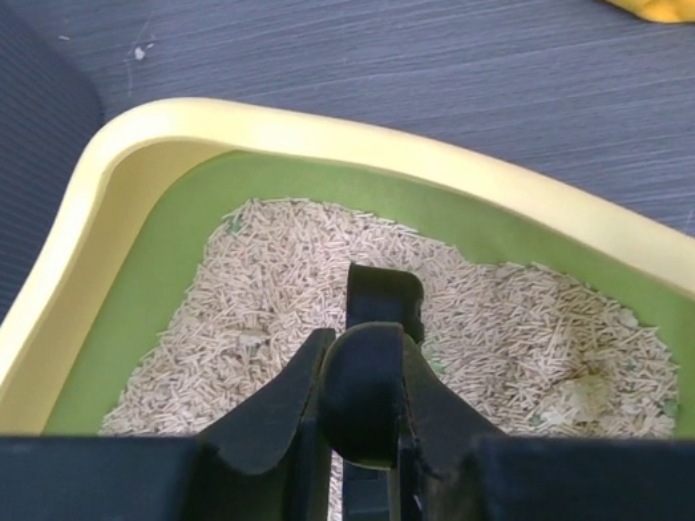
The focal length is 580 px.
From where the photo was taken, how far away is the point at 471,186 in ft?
0.53

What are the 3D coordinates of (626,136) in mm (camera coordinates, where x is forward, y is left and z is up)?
(302, -150, 67)

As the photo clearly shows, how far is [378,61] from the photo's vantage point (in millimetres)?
347

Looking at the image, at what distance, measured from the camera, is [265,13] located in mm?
373

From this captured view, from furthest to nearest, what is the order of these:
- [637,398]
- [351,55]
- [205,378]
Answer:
[351,55] > [205,378] > [637,398]

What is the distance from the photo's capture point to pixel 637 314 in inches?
9.68

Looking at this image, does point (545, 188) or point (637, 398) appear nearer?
point (545, 188)

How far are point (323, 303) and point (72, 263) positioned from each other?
5.06 inches

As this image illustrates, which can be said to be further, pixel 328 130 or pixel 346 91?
pixel 346 91

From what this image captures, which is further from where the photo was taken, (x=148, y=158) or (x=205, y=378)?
(x=205, y=378)

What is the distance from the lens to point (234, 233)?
29.8 cm

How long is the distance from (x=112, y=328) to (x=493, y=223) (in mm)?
179

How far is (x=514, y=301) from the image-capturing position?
0.871 feet

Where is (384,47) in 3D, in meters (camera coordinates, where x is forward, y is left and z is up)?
(0.348, -0.023, 0.128)

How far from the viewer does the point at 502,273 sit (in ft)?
0.89

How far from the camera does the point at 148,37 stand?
390 mm

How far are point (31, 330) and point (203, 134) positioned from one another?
0.08 meters

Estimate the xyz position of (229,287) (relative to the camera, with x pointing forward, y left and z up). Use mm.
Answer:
(301, 61, -14)

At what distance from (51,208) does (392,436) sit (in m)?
0.30

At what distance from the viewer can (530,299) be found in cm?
26.2

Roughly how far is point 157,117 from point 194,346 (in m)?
0.15

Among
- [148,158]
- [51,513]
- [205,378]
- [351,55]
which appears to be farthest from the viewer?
[351,55]

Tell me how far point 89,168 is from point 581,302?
0.20 metres
